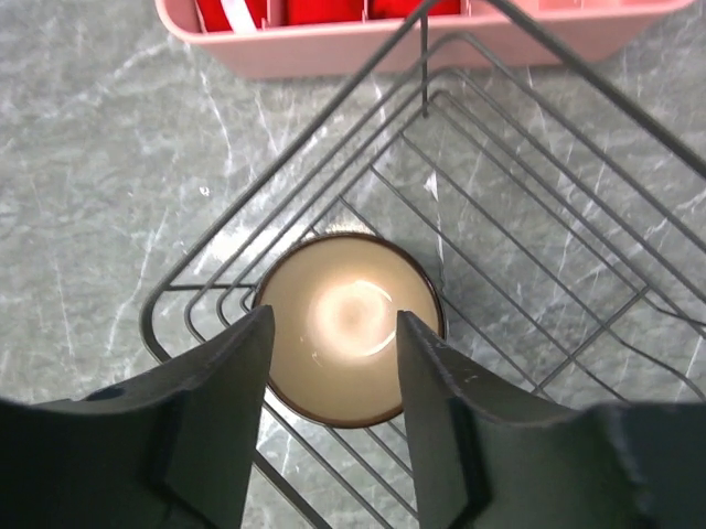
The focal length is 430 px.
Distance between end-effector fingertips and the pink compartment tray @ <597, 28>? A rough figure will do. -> 0.23 meters
